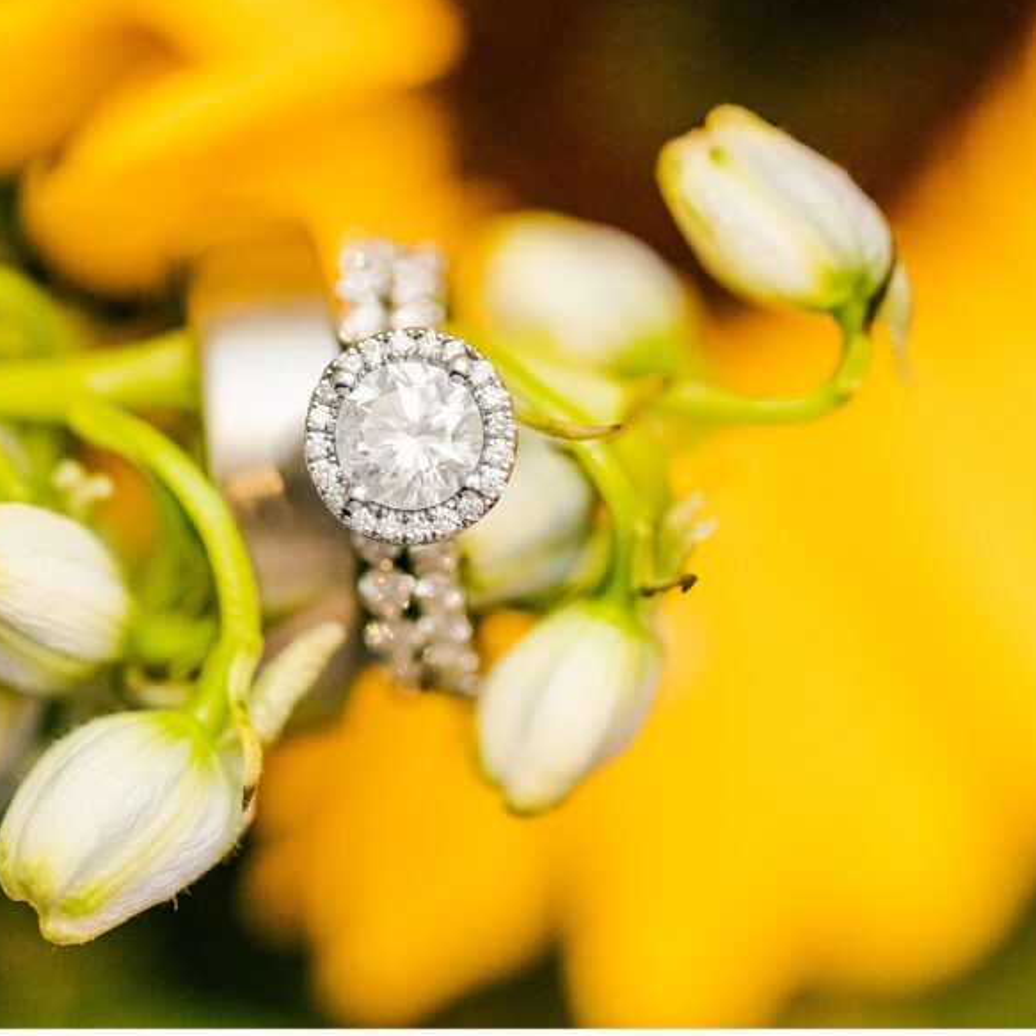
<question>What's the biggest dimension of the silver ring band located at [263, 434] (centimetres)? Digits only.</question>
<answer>2.2</answer>
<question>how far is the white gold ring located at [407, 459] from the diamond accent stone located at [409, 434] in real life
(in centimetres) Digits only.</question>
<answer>0.1</answer>
